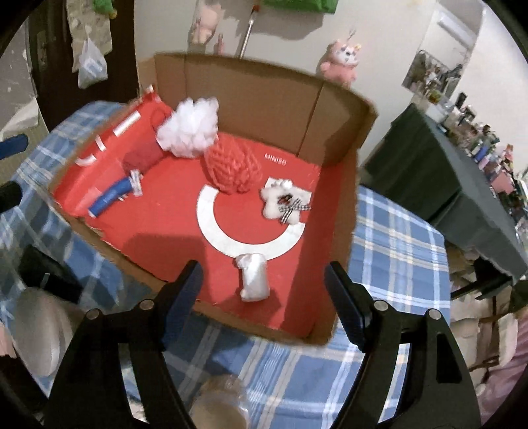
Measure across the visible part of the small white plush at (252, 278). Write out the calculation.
True size ≈ 4.6 cm
Edge pixels: (249, 253), (256, 301)
Size in pixels = sqrt((256 - 249)^2 + (301 - 253)^2) = 49 px
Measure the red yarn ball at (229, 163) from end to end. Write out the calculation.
True size ≈ 7.4 cm
Edge pixels: (216, 141), (247, 191)
Size in pixels = sqrt((247 - 216)^2 + (191 - 141)^2) = 59 px
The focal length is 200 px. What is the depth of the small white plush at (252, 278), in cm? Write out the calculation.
Depth = focal length * true size / size in pixels = 200 * 4.6 / 49 = 18.8 cm
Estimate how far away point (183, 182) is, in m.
0.26
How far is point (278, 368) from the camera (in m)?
0.15
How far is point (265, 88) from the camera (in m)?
0.25
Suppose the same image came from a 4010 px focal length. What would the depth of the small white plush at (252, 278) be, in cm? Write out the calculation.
Depth = focal length * true size / size in pixels = 4010 * 4.6 / 49 = 376.4 cm
